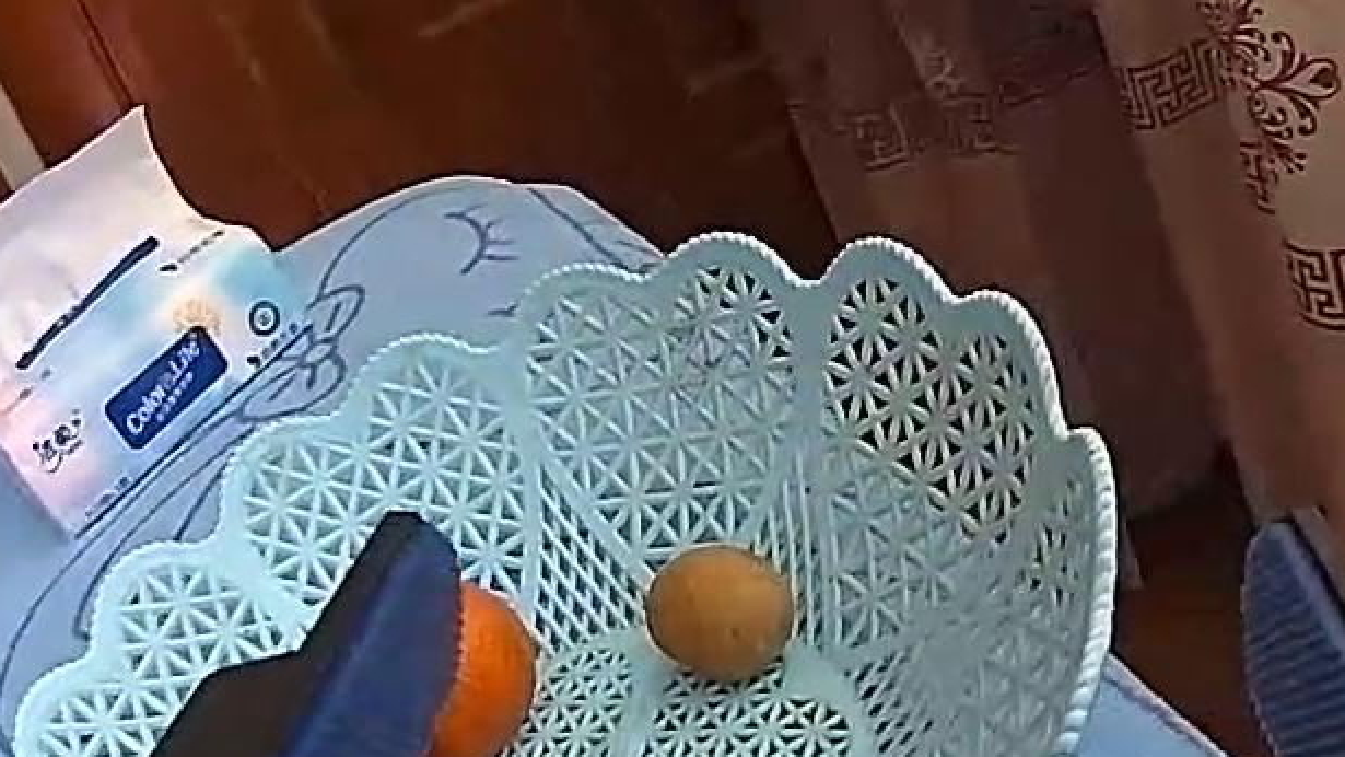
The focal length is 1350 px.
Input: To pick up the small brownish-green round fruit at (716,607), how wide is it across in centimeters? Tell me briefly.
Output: 2.8 cm
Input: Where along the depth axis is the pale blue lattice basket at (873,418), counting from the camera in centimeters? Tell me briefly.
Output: Estimated at 25.6 cm.
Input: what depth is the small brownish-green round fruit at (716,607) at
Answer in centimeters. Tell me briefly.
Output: It's 23.7 cm away.
